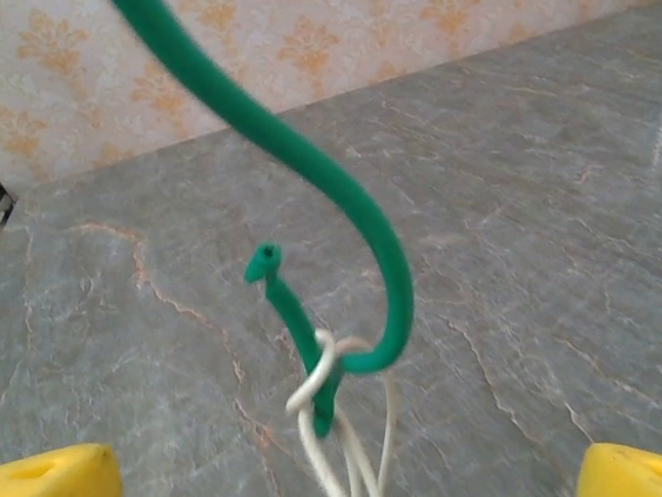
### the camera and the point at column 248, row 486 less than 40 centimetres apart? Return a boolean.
True

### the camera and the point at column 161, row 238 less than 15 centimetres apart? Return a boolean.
False

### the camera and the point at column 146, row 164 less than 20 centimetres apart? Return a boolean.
False

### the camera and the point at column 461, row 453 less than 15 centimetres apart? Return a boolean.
False

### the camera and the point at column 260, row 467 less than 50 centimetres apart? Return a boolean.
True

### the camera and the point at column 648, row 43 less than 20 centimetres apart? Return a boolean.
False

